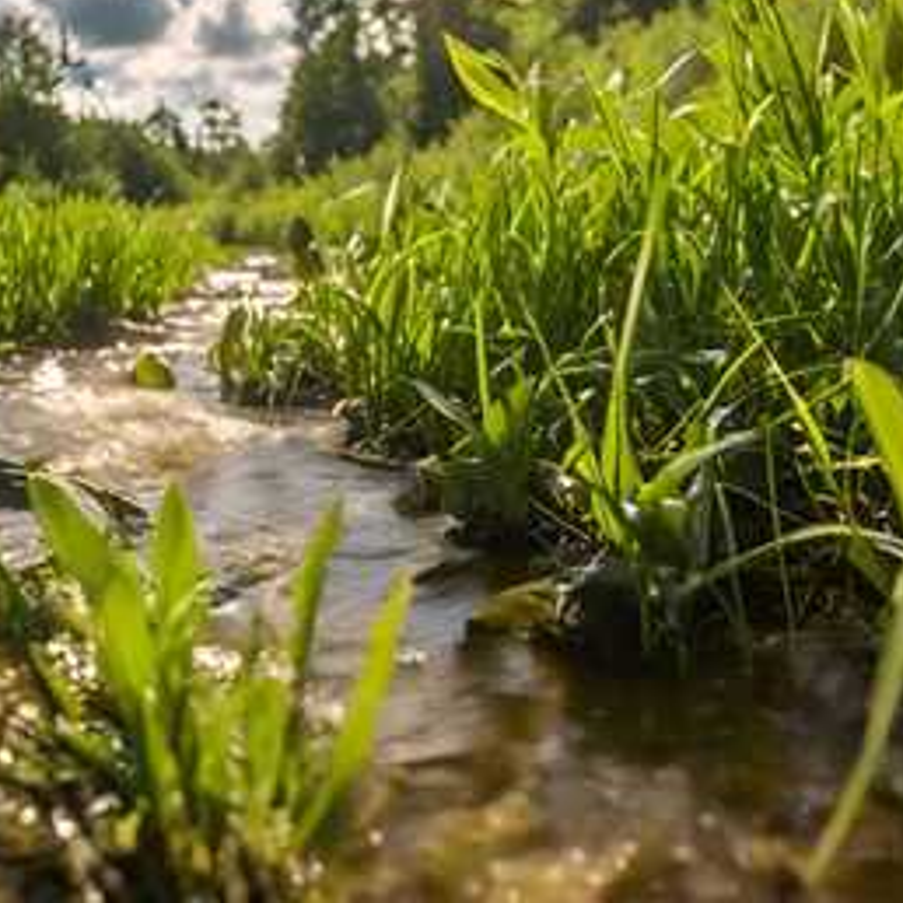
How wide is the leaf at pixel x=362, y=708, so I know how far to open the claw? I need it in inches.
About 0.5 in
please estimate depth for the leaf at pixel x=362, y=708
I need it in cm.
About 69.7 cm
